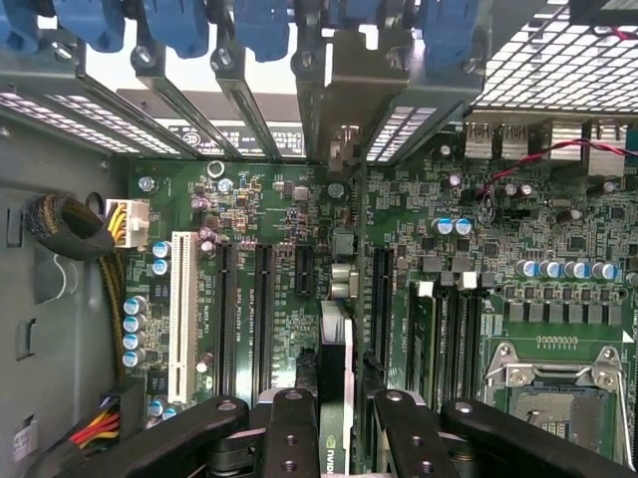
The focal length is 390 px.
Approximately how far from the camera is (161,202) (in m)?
0.21

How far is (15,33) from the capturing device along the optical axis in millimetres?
90

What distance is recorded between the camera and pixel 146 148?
18.4 centimetres

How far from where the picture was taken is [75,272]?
0.17 m

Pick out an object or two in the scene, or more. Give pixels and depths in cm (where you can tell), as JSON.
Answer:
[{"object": "motherboard", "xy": [279, 215], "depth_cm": 20.8}, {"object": "gpu", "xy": [336, 382]}]

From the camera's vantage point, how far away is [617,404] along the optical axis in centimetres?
20.7

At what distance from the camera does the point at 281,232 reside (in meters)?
0.21

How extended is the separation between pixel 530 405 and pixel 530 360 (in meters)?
0.02

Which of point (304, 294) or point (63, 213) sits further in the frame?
point (304, 294)

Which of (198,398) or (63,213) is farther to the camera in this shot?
(198,398)

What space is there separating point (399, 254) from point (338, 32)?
0.431ft

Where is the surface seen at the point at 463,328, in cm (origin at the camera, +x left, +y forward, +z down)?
(-7.7, 20.7, 4.5)

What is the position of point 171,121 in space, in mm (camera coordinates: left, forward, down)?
(53, 141, -44)

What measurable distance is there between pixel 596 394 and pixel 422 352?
0.10 m

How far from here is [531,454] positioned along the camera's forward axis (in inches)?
3.14

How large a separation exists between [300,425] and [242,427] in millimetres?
15

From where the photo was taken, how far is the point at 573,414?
0.679ft

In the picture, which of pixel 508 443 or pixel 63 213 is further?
pixel 63 213
